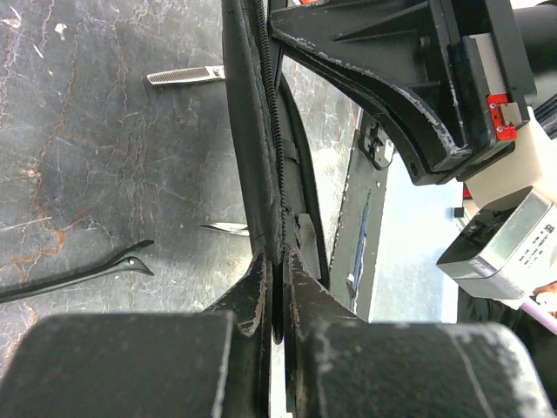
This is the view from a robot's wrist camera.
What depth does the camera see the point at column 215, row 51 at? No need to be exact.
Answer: About 0.32 m
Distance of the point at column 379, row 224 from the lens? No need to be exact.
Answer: About 0.55 m
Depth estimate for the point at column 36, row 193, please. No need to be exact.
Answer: About 0.20 m
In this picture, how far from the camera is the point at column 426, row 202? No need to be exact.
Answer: About 0.73 m
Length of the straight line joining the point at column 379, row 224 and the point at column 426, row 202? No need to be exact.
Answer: About 0.24 m
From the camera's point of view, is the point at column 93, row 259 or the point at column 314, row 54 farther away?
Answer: The point at column 93, row 259
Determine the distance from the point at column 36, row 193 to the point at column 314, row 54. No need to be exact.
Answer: About 0.18 m
